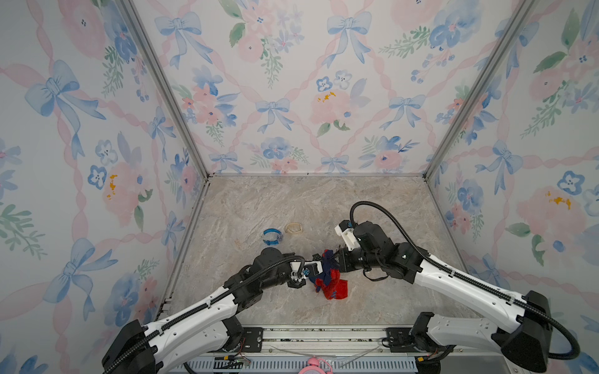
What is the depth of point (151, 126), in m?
0.84
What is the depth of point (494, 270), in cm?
83.6
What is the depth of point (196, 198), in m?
1.20
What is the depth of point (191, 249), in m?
0.97
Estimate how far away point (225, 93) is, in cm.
93.7
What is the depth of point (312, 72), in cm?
88.8
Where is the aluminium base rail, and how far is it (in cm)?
(283, 341), 76.7 cm
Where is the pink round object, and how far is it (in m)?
(319, 362), 0.722 m
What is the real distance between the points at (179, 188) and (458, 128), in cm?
125.3
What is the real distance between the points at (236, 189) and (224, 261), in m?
0.39
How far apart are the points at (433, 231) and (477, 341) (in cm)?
56.6
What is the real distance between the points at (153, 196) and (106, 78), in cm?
37.8
